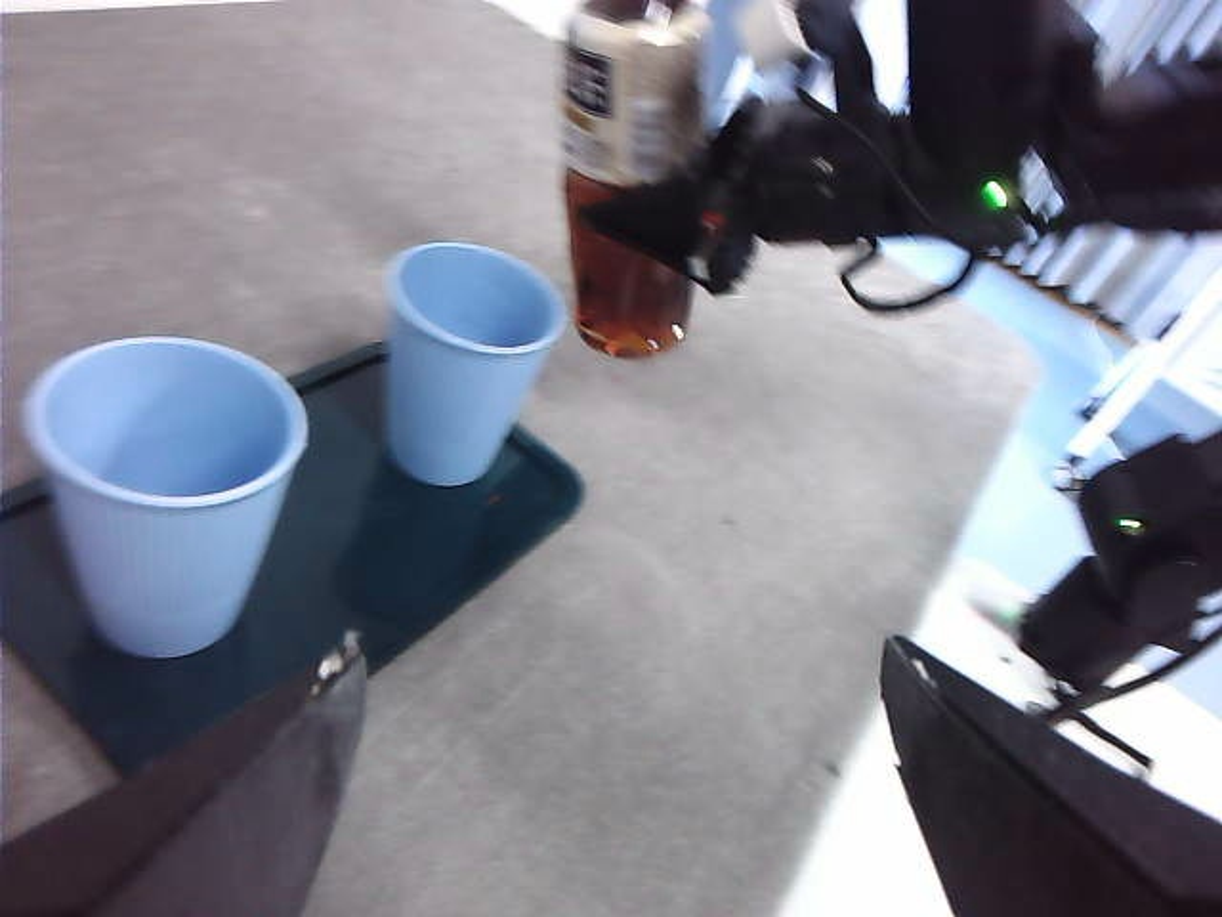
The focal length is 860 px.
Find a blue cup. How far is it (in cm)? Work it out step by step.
Pixel: (478, 316)
Edge pixels: (476, 245), (476, 478)
Apparent size = 478 - 245 = 233 px
True size ≈ 12.8 cm
Depth = focal length · true size / apparent size = 860 · 12.8 / 233 = 47.2 cm
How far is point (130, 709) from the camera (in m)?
0.339
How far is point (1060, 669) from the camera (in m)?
0.538
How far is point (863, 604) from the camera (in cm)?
54.6
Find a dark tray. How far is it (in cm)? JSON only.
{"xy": [375, 553], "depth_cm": 43.5}
